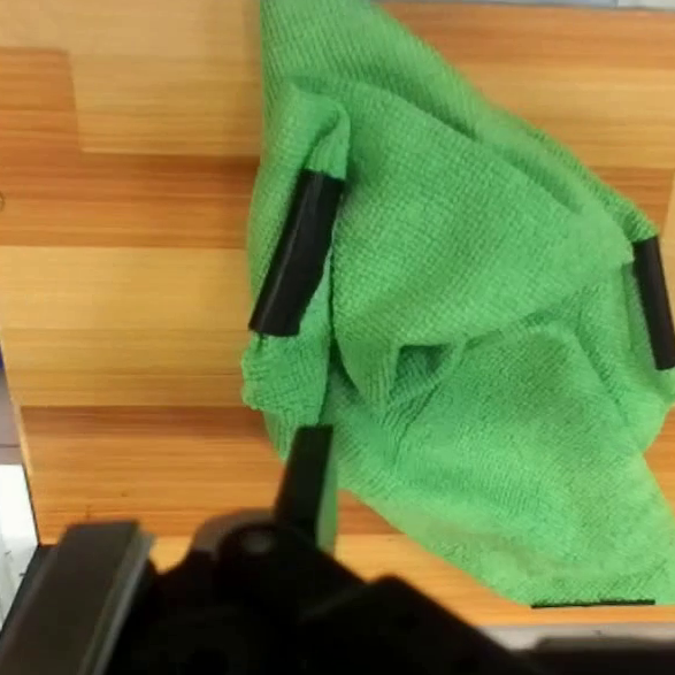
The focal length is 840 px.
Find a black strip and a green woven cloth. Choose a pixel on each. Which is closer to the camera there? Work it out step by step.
Black strip: at (294, 270), depth ~ 23.4 cm
Green woven cloth: at (468, 362), depth ~ 27.7 cm
Comparison: 23.4 < 27.7
Closer: black strip
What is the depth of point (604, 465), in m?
0.291
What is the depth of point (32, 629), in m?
0.095
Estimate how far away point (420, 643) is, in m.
0.087
